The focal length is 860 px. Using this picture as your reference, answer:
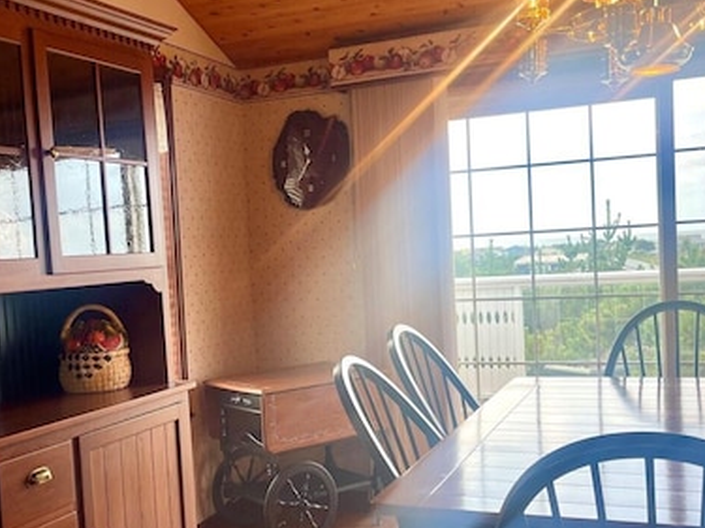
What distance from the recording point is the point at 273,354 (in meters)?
4.41

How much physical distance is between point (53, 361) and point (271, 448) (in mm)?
1090

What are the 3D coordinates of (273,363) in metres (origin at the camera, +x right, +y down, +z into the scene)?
(-0.41, 0.51, 4.40)

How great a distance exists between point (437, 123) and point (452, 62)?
0.27 m

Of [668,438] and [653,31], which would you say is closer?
[668,438]

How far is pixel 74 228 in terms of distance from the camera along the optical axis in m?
2.45

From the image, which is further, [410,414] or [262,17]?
[262,17]

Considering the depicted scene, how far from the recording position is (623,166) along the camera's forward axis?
3990mm

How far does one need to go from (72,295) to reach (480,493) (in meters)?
1.74

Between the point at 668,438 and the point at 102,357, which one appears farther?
the point at 102,357

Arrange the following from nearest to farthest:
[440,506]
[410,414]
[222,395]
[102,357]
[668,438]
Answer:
[668,438], [440,506], [410,414], [102,357], [222,395]

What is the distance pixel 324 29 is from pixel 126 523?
2486 millimetres

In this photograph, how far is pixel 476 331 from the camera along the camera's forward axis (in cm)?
436

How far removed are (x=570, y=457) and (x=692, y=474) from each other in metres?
0.63

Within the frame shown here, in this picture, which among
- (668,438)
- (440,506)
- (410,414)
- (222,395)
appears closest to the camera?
(668,438)

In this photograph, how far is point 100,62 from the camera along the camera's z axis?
102 inches

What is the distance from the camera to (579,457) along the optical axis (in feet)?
3.96

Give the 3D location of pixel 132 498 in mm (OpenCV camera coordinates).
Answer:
(-655, 701, 2496)

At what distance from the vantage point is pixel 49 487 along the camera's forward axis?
2185 millimetres

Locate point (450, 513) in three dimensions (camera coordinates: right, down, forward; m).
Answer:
(0.18, 0.45, 1.56)

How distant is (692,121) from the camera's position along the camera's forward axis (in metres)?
3.86

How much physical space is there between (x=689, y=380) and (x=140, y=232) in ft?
5.82

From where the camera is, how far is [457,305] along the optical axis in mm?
4320
